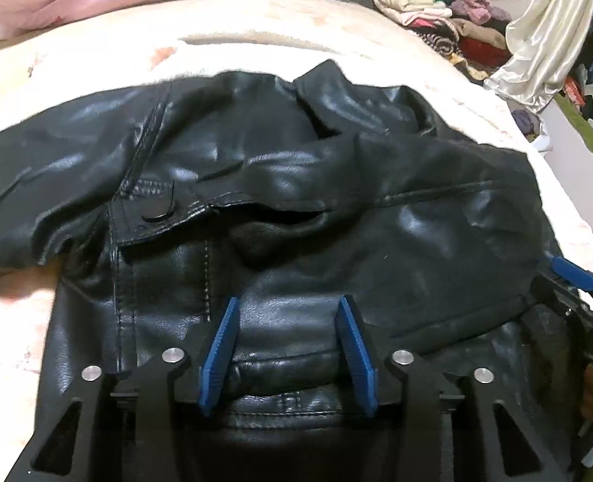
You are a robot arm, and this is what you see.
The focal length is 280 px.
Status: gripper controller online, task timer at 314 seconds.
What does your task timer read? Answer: 314 seconds
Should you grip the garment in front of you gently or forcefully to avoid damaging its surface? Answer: Gently
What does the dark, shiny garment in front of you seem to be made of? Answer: Leather
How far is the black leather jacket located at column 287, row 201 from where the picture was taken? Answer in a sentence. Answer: Its depth is about 13.7 centimetres.
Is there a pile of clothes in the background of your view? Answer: Yes, near the top right.
